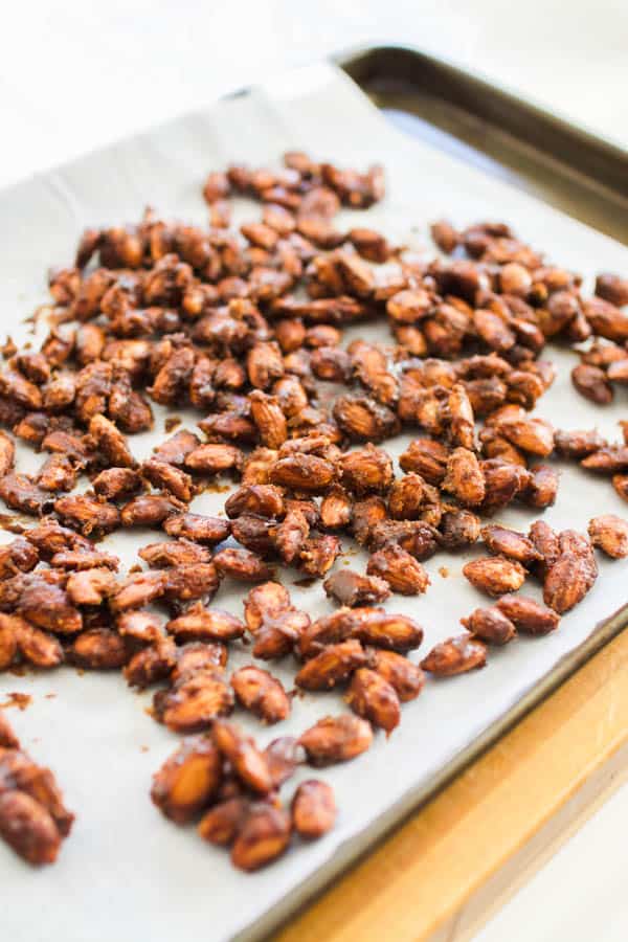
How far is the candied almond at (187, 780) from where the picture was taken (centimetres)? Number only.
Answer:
37.4
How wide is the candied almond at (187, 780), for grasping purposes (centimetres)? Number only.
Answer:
1.5
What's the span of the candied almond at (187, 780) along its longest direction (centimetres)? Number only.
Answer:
2.3
